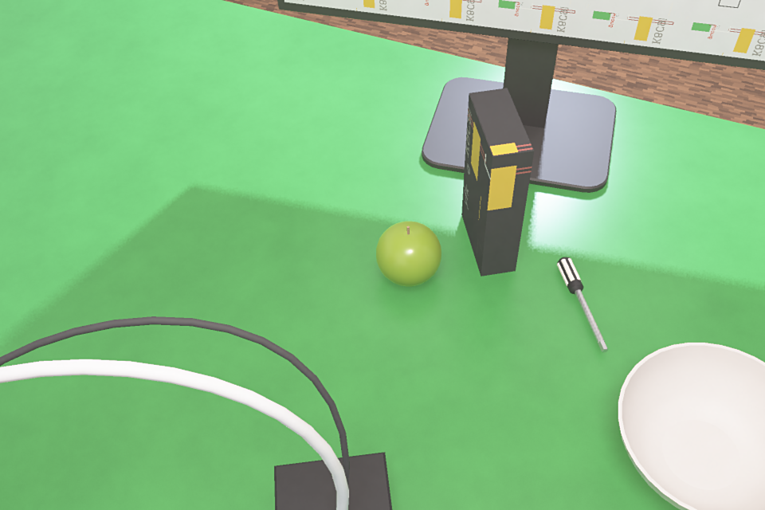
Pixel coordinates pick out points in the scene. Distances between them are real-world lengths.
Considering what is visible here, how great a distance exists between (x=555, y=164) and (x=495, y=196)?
211 mm

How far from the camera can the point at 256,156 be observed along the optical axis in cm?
92.4

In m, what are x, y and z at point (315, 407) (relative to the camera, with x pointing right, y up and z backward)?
(-0.063, -0.142, -0.703)

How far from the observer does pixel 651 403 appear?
67.4cm

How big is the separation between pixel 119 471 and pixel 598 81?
65.73 inches

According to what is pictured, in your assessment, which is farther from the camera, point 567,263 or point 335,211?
point 335,211

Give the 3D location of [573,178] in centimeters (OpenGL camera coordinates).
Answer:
(21.9, 8.7, -86.4)

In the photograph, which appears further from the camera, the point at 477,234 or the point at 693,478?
the point at 477,234

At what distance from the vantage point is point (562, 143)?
0.90m

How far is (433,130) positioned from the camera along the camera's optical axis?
927 millimetres

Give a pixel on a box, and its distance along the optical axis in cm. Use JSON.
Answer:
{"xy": [495, 180], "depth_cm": 68.4}

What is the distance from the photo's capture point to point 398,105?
97.5cm

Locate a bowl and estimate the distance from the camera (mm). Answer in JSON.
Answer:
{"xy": [697, 425], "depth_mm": 672}

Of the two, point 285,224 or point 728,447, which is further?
point 285,224

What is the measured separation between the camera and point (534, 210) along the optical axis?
84.9cm

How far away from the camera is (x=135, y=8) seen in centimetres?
114.4

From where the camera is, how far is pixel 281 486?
610 mm

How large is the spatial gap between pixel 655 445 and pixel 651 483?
3.06 inches

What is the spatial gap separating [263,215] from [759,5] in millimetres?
552
